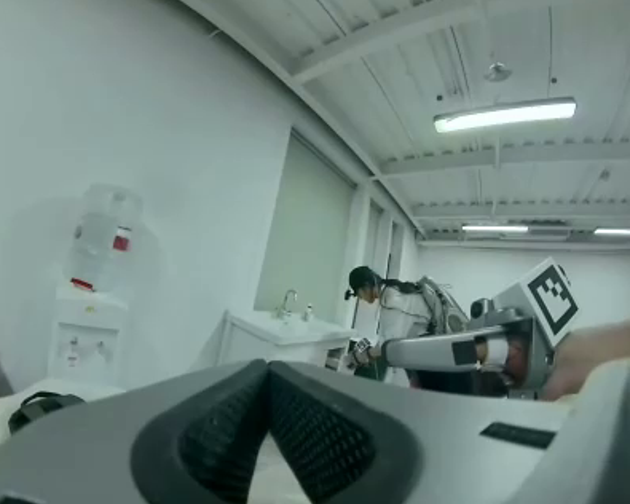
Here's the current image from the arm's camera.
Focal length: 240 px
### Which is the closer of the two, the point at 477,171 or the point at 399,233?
the point at 477,171

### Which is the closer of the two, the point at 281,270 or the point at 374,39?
the point at 374,39

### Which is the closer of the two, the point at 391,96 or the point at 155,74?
the point at 155,74

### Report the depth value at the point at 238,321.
1.48m

